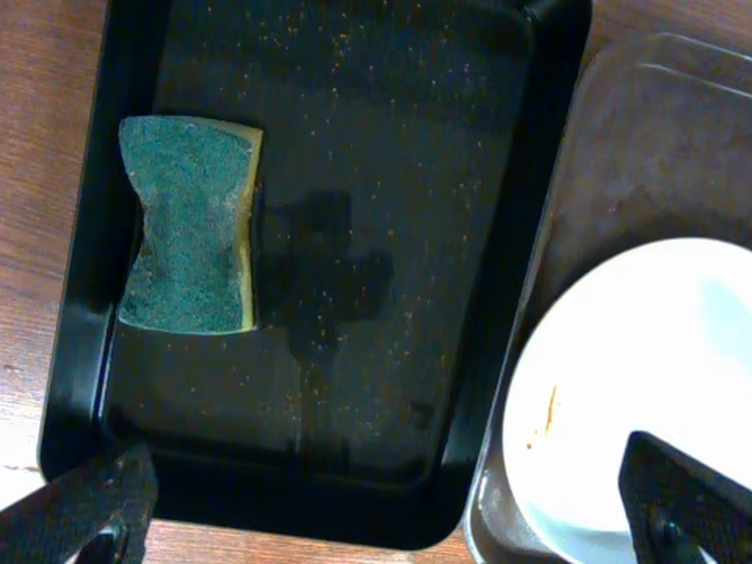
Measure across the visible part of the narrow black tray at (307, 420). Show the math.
Real size ~ 18.8 cm
Edges: (79, 212), (523, 282)
Apparent size = sqrt((523 - 79)**2 + (282 - 212)**2) = 449 px
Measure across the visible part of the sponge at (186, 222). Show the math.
Real size ~ 9.1 cm
Edges: (182, 333), (191, 117)
Apparent size = sqrt((191 - 182)**2 + (333 - 117)**2) = 216 px
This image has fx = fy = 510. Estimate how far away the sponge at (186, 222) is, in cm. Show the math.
Distance = focal length * real size / apparent size = 510 * 9.1 / 216 = 21.5 cm
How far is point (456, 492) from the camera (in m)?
0.251
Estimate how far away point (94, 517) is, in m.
0.076
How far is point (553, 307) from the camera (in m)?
0.253
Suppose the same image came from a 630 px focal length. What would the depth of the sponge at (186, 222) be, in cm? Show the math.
Distance = focal length * real size / apparent size = 630 * 9.1 / 216 = 26.5 cm
